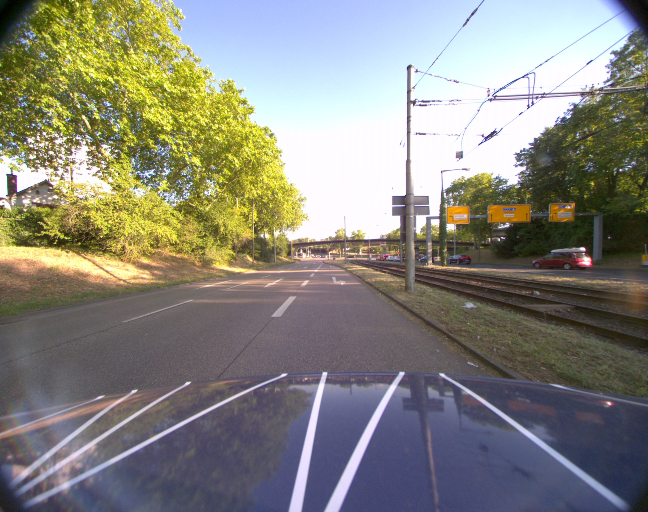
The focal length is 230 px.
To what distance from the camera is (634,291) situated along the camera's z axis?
8205 millimetres

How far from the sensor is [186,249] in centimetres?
2280

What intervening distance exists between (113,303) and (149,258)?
422 inches

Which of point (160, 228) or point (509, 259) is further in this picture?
point (509, 259)

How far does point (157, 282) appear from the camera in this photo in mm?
14345

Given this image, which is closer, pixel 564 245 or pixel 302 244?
pixel 564 245

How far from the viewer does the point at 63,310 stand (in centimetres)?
786

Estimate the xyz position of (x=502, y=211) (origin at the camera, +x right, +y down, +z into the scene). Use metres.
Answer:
(19.91, -5.32, 25.60)

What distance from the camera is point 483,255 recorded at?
155 ft

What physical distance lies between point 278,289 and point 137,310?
578 cm

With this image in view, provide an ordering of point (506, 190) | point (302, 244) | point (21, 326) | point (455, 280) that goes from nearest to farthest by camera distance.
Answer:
point (21, 326), point (455, 280), point (506, 190), point (302, 244)

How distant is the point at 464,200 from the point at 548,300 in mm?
54962

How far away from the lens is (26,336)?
5410 mm

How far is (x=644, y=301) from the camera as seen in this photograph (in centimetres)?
714

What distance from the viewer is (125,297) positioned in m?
10.3

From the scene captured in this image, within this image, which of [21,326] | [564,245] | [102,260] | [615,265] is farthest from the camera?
[564,245]

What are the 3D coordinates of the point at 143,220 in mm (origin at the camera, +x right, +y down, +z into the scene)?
(-12357, -2559, 15436)

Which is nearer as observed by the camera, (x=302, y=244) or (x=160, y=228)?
(x=160, y=228)

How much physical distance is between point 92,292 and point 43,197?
2088cm

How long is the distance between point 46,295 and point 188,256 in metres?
14.8

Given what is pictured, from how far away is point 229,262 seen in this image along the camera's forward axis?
3031 centimetres

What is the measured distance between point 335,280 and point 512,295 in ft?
30.0

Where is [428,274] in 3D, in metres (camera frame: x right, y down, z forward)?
(8.27, 1.28, 18.17)
